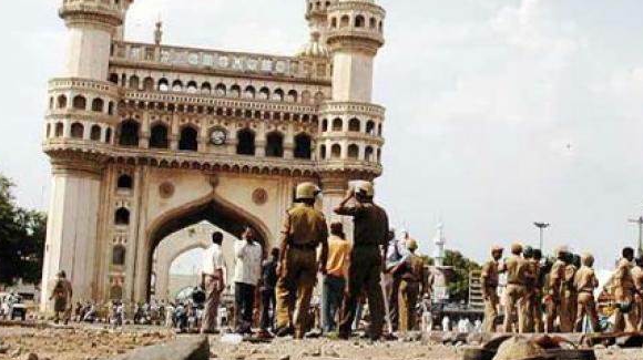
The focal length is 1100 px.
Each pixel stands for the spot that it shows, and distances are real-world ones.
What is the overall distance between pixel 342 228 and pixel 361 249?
3.24 metres

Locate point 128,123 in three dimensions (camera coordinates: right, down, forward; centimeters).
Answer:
(-923, -269, 5285)

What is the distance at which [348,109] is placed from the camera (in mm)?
51539

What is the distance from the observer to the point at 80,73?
50.5 metres

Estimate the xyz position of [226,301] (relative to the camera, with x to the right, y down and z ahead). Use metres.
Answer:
(-4.05, 5.21, 47.09)

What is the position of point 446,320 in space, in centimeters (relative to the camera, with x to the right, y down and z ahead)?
(468, 528, 4120)

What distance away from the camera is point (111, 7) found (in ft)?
165

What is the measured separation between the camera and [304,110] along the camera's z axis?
175ft

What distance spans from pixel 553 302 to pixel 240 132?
116ft

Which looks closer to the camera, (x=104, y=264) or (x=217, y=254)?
(x=217, y=254)

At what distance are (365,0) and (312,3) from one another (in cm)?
1265

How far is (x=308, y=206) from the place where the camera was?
12782 mm

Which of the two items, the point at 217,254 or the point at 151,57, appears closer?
the point at 217,254

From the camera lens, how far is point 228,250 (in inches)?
2557

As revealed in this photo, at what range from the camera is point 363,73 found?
5235 cm

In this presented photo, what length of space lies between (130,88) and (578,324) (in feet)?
117

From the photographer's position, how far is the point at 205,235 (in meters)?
71.8

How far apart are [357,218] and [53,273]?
38.0 metres

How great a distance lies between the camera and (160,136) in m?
53.7

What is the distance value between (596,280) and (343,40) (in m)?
34.5

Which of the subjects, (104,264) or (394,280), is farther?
(104,264)
